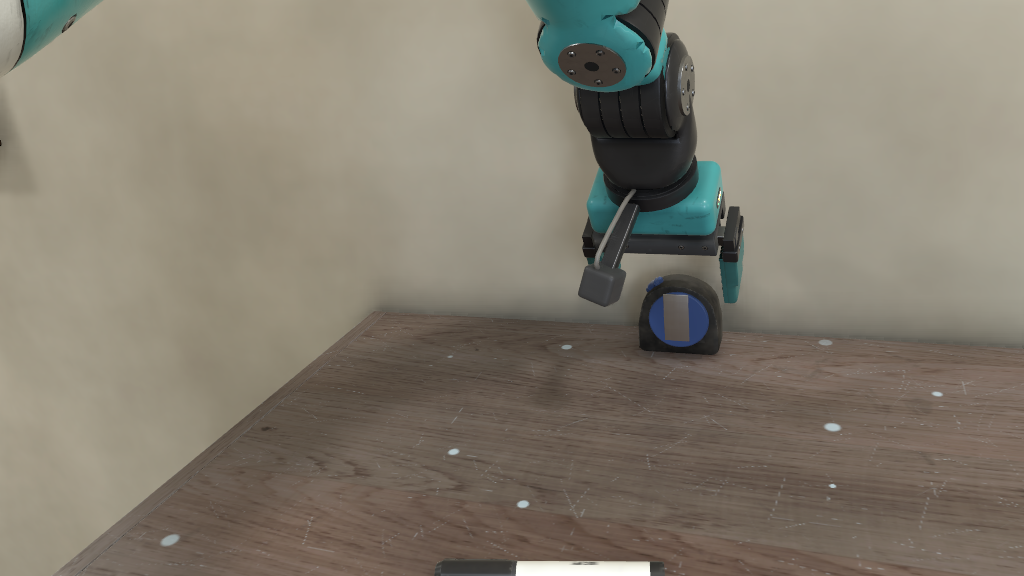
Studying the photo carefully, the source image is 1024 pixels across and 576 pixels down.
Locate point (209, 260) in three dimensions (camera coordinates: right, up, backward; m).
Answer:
(-0.363, 0.033, -0.978)

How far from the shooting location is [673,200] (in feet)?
1.924

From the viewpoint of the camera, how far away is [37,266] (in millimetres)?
1092

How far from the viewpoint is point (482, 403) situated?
0.697 m

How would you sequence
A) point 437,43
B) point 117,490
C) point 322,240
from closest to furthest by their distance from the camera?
point 437,43 < point 322,240 < point 117,490

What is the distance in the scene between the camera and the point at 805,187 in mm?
700

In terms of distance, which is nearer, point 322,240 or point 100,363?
point 322,240

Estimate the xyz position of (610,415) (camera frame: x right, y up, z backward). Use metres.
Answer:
(0.079, -0.103, -0.657)

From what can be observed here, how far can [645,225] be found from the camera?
614 mm

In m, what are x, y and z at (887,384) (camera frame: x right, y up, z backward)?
(0.302, -0.078, -0.656)

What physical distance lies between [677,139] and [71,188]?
2.633 ft

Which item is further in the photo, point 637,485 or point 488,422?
point 488,422

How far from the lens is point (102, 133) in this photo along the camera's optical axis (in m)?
0.960

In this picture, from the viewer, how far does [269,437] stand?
0.682 meters

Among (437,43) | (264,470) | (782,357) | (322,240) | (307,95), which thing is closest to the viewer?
(264,470)

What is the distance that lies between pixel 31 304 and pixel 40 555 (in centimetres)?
51.0

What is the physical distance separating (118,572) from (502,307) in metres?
0.437

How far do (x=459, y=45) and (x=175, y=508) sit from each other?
46.6 cm

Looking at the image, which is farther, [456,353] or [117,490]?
[117,490]

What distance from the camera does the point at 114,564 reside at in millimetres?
549

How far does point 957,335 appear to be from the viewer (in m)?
0.703

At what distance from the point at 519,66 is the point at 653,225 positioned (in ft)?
0.757

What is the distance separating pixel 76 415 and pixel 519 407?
82.1 cm
